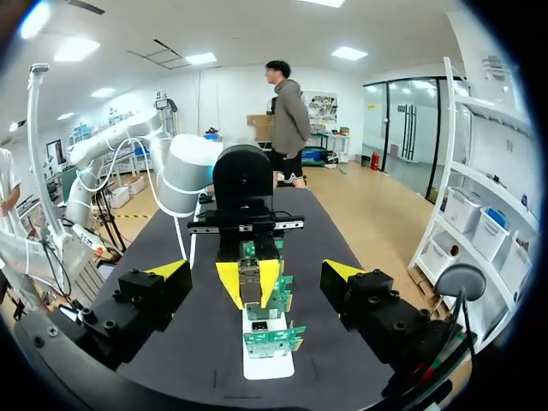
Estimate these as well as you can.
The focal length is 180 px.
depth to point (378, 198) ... 2.39 meters
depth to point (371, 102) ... 3.62 meters
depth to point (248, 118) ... 3.59 meters
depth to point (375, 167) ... 3.79 meters
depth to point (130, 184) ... 2.73 meters
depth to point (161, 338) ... 0.22 meters
